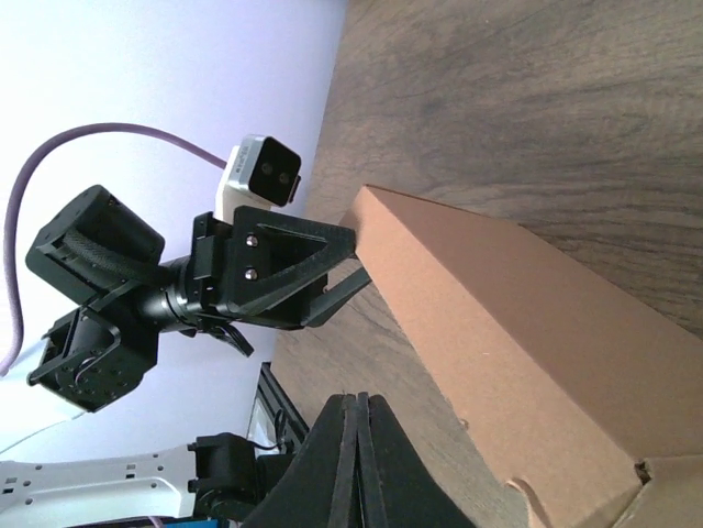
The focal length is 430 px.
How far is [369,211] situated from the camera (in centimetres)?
24.2

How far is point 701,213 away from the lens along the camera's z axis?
21.2 cm

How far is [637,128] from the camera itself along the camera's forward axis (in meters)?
0.25

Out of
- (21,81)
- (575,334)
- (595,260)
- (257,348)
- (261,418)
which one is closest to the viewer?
(575,334)

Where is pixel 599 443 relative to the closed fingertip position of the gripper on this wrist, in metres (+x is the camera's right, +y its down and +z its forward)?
(0.061, 0.010, 0.011)

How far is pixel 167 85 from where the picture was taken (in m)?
0.70

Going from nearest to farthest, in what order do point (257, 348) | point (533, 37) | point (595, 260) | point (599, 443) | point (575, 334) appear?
1. point (599, 443)
2. point (575, 334)
3. point (595, 260)
4. point (533, 37)
5. point (257, 348)

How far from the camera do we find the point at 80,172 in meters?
0.67

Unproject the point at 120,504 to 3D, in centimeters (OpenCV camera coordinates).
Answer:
(-23.9, 25.0, 44.2)

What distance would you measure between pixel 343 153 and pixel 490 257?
1.536ft

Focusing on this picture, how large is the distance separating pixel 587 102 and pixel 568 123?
0.65 inches

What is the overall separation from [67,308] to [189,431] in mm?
313

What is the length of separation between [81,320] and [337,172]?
1.344ft

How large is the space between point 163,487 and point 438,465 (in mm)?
300

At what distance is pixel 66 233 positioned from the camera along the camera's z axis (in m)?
0.27

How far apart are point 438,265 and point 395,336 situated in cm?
27.0

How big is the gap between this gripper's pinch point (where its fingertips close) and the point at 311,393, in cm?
53.1

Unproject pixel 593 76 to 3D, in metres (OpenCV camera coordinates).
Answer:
(0.161, -0.123, 0.279)

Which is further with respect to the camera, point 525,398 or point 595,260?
point 595,260

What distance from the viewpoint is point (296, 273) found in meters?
0.25

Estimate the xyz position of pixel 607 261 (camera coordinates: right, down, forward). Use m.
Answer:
(0.153, -0.002, 0.251)

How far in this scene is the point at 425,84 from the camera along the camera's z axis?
46.3 centimetres

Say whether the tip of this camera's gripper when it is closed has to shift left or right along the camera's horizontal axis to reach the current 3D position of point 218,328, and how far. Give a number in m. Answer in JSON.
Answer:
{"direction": "left", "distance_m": 0.098}

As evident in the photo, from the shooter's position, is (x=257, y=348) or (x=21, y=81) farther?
(x=257, y=348)

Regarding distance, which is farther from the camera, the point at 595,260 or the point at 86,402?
the point at 86,402

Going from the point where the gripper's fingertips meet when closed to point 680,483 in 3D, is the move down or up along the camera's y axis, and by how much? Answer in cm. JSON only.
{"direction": "down", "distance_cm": 1.9}

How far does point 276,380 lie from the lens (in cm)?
75.3
